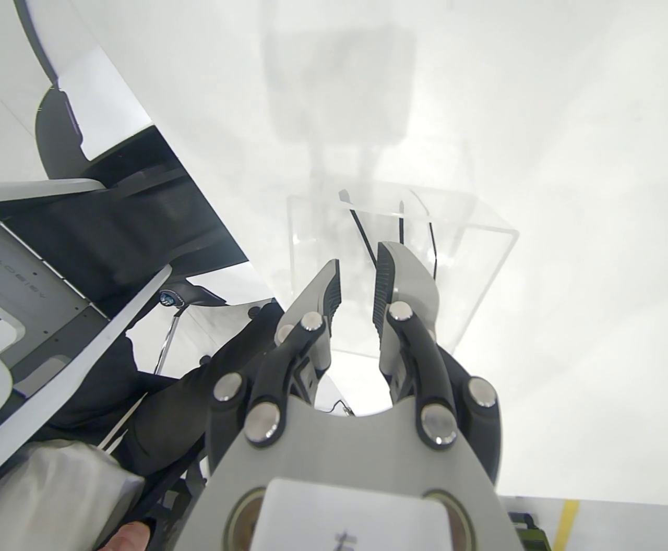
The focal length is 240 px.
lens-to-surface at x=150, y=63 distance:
0.11 meters
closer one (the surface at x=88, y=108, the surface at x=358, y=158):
the surface at x=358, y=158
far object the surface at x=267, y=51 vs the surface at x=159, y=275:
the surface at x=159, y=275
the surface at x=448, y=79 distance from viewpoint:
0.10 meters
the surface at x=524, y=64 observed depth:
0.10 meters
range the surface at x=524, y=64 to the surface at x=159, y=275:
0.63 meters
